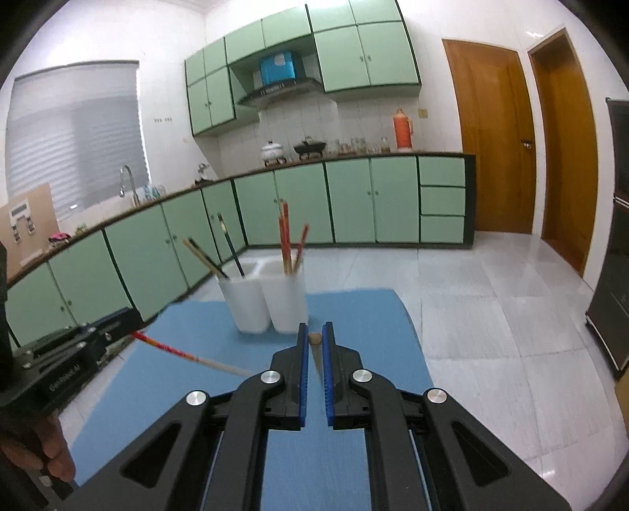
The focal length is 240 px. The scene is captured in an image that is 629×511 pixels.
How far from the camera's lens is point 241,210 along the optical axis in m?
2.242

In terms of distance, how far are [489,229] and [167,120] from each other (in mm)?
3483

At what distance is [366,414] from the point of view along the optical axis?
0.064 metres

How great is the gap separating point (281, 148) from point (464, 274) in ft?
6.271

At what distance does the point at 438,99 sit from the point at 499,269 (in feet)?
5.254

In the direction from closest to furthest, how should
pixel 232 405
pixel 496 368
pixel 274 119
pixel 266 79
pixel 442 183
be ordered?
pixel 232 405 → pixel 496 368 → pixel 442 183 → pixel 266 79 → pixel 274 119

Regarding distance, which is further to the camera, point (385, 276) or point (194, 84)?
point (194, 84)

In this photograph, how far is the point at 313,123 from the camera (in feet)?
6.979

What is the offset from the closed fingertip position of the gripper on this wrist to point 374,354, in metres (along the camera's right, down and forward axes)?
(0.090, 0.096, 0.216)

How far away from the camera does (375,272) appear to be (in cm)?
160.5

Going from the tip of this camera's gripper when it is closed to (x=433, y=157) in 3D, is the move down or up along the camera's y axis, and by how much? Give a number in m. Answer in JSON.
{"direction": "up", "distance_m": 0.837}

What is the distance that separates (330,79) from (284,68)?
0.560 meters

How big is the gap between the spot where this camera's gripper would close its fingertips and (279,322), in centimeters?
29.8

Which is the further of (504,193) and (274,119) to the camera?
(274,119)

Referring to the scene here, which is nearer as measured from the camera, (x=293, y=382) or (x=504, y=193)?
(x=293, y=382)

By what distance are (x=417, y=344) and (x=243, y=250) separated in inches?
87.45

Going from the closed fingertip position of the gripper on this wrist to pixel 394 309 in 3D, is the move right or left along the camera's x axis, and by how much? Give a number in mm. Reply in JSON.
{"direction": "right", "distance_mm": 151}

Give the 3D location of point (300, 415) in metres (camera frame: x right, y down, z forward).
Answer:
(-0.004, 0.046, 0.066)

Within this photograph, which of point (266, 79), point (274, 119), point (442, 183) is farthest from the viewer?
point (274, 119)

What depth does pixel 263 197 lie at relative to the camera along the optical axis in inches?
82.83

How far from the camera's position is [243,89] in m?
1.932

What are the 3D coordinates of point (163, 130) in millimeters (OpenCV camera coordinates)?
(-1493, -1361, 1762)

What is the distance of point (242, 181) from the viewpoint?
2.091m

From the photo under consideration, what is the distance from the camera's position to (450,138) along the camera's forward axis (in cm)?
176.1

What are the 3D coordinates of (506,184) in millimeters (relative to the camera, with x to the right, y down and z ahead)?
(1895, -819, 1728)

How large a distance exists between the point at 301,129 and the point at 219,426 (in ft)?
8.518

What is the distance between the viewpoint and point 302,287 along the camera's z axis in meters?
0.387
